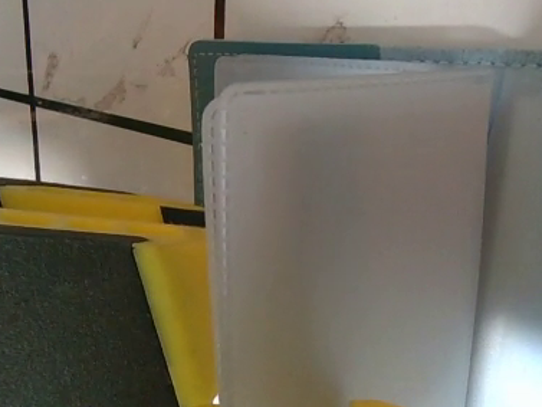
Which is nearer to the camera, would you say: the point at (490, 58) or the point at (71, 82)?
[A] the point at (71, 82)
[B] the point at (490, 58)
B
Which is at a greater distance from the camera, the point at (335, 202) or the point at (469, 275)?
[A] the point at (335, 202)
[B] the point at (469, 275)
B
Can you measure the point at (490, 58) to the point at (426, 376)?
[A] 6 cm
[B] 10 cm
A
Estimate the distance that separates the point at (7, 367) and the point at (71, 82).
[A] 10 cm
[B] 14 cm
B
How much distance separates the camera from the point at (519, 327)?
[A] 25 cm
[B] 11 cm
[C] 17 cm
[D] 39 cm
B
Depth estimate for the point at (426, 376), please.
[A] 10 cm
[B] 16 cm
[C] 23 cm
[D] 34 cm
A
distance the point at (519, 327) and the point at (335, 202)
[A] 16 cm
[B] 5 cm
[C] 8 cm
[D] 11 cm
B
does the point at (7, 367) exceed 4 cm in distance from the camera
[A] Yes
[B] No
A
